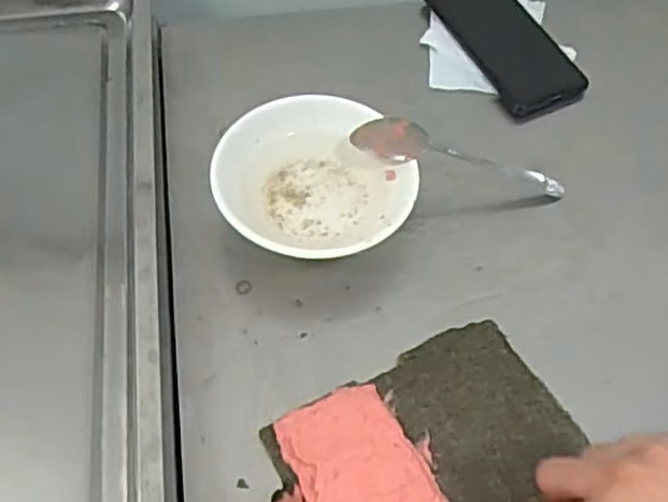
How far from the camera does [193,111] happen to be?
0.624 meters

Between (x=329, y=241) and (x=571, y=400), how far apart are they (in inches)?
7.82

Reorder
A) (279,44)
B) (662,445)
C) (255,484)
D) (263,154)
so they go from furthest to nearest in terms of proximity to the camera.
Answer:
(279,44) > (263,154) > (255,484) > (662,445)

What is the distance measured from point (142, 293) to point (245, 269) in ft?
0.296

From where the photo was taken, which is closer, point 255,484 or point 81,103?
point 255,484

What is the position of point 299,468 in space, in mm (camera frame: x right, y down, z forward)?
(-21, 133, 451)

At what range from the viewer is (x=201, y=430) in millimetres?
467

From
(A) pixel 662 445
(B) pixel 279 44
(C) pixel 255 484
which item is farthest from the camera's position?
(B) pixel 279 44

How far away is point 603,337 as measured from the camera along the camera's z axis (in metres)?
0.518

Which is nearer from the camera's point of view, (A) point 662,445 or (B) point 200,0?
(A) point 662,445

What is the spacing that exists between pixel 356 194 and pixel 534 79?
0.686ft

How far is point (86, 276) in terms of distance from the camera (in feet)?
1.758

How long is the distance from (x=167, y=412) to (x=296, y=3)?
1.397ft

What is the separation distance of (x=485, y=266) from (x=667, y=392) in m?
0.149

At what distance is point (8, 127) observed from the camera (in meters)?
0.608

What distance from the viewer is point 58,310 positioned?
518mm

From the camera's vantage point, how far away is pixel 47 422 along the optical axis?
0.471m

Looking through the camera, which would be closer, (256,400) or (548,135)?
(256,400)

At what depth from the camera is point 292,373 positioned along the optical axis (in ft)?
1.623

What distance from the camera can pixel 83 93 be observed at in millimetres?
622

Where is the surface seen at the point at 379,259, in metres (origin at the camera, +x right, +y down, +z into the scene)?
(0.034, 0.006, 0.545)

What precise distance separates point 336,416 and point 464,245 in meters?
0.169

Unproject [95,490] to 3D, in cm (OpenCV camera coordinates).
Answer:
(-14.5, 14.5, 44.7)
